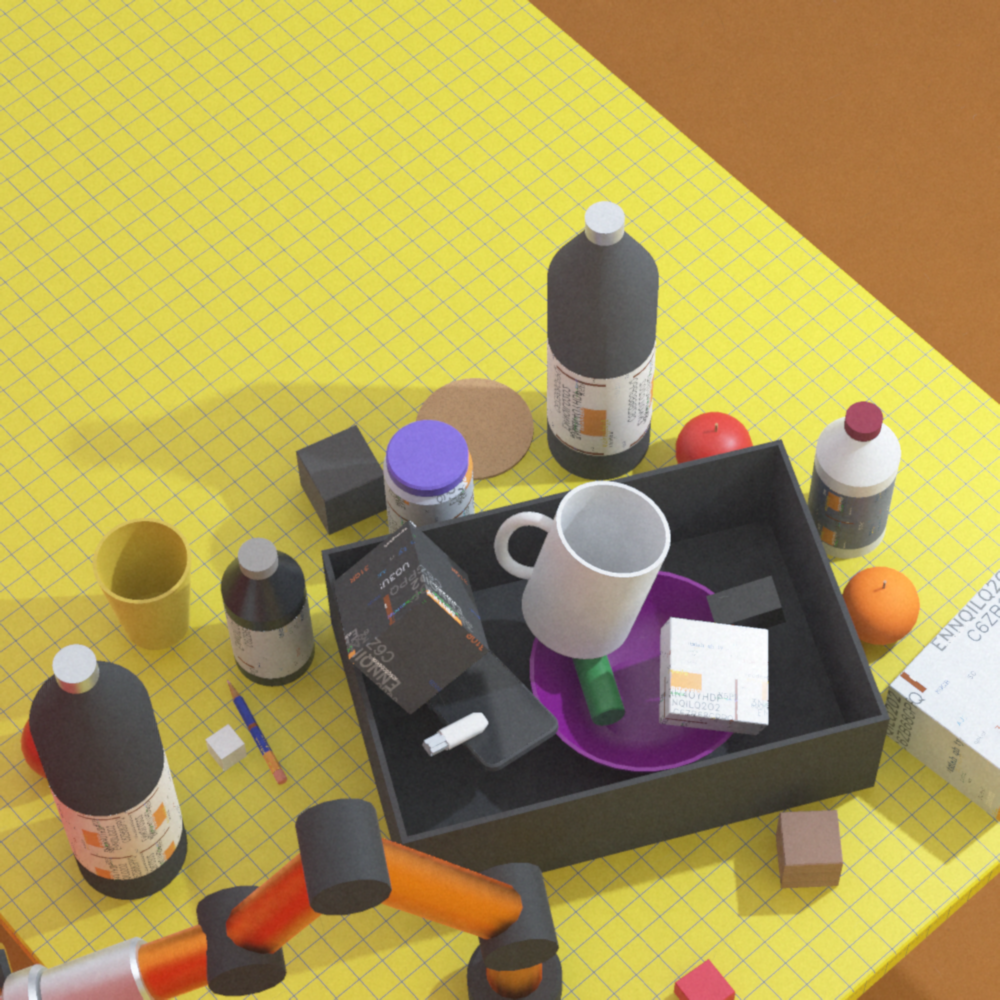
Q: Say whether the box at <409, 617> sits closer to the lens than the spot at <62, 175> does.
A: Yep.
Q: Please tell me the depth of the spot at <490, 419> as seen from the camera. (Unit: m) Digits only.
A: 2.4
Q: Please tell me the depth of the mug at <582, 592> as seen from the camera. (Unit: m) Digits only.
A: 2.1
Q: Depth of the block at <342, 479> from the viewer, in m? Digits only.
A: 2.3
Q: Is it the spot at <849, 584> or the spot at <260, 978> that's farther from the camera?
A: spot at <849, 584>
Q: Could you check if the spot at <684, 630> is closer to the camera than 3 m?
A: Yep.
